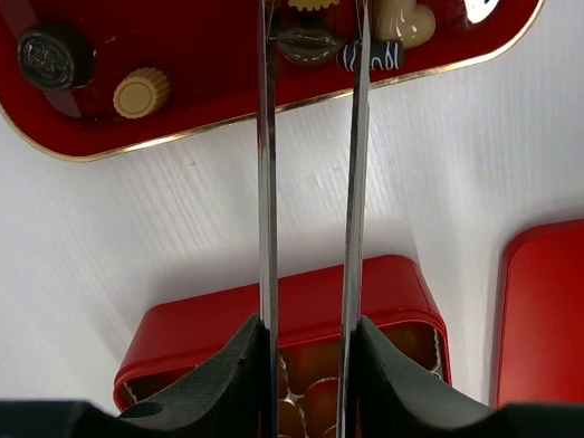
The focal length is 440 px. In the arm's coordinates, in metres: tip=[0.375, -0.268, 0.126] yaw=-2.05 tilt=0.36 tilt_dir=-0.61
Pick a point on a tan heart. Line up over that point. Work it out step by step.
Tan heart: at (405, 21)
Spot straight below the gripper: (301, 206)
Error right in the image ≈ 0.045 m
Error up in the image ≈ 0.090 m
Image right, in the arm's axes = (cos(yaw), sin(yaw)) = (cos(-2.05), sin(-2.05)) = (-0.461, -0.887)
Image up, in the arm's axes = (-sin(yaw), cos(yaw)) = (0.887, -0.461)
Move = error right × image right + error up × image up = 0.045 × (-0.461, -0.887) + 0.090 × (0.887, -0.461) = (0.059, -0.081) m
New position = tip + move = (0.375, -0.268) + (0.059, -0.081) = (0.434, -0.349) m
Length of the move = √(0.059² + (-0.081)²) = 0.100 m
Lined up already (within 0.02 m)? 0.100 ≥ 0.02, so no
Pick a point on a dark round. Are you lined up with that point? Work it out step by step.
Dark round: at (56, 60)
Spot straight below the gripper: (301, 206)
Error right in the image ≈ -0.104 m
Error up in the image ≈ 0.074 m
Image right, in the arm's axes = (cos(yaw), sin(yaw)) = (cos(-2.05), sin(-2.05)) = (-0.461, -0.887)
Image up, in the arm's axes = (-sin(yaw), cos(yaw)) = (0.887, -0.461)
Move = error right × image right + error up × image up = -0.104 × (-0.461, -0.887) + 0.074 × (0.887, -0.461) = (0.114, 0.058) m
New position = tip + move = (0.375, -0.268) + (0.114, 0.058) = (0.489, -0.210) m
Length of the move = √(0.114² + 0.058²) = 0.128 m
Lined up (within 0.02 m)? 0.128 ≥ 0.02, so no
